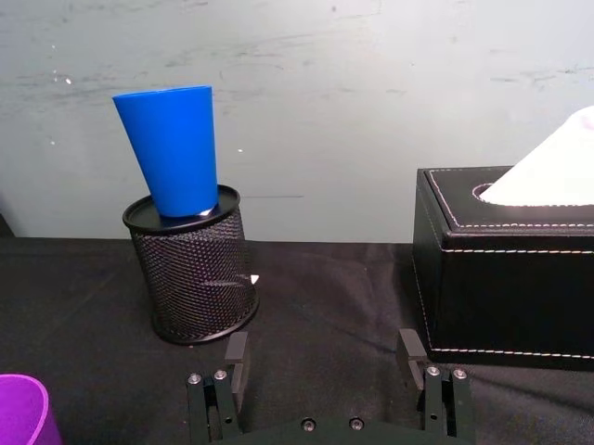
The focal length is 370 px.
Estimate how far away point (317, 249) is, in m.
0.387
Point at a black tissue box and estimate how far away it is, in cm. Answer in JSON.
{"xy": [505, 259], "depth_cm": 20.0}
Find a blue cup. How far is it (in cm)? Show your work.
Pixel: (170, 152)
Edges: (162, 89), (174, 218)
Apparent span = sqrt((174 - 162)**2 + (218 - 89)**2) = 130 px
True span ~ 8.4 cm
Distance = focal length * true span / apparent span = 370 * 8.4 / 130 = 23.9 cm
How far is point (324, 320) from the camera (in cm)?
28.4
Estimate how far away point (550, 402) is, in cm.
20.6
